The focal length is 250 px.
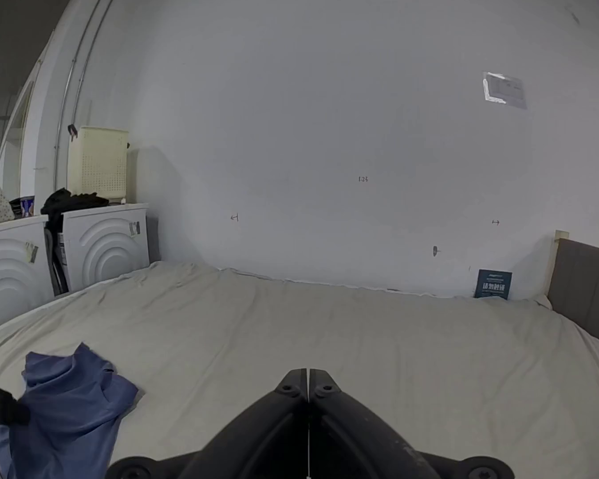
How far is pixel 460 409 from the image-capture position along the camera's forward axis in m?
0.318

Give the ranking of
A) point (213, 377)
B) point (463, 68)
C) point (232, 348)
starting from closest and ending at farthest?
point (213, 377)
point (232, 348)
point (463, 68)

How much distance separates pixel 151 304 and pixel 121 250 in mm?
696

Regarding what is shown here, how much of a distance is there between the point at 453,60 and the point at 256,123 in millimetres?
1008

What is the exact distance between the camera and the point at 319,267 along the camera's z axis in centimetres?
116.5

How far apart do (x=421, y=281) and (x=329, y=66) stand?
1090 millimetres

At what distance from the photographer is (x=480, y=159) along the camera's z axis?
867 millimetres

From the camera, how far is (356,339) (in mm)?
592

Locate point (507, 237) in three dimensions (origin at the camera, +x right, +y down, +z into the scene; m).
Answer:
(0.913, -0.029, 0.859)

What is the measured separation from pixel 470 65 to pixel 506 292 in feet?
3.505

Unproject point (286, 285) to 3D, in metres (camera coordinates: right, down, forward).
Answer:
(-0.053, 0.189, 1.027)

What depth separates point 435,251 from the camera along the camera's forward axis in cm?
98.3

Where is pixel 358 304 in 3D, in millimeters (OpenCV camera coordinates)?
(207, 225, 844)

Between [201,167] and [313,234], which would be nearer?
[313,234]

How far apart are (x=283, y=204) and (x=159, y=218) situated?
888 millimetres

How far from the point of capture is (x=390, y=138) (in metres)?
0.992

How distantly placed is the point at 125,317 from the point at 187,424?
1.595 feet

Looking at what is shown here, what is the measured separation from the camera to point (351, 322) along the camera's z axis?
695mm

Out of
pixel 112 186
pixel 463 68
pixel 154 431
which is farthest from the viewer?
pixel 112 186

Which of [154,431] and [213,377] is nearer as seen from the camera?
[154,431]

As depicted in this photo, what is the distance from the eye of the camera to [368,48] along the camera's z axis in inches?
37.46

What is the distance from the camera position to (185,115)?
1.332 meters

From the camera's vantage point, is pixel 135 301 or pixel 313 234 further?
pixel 313 234
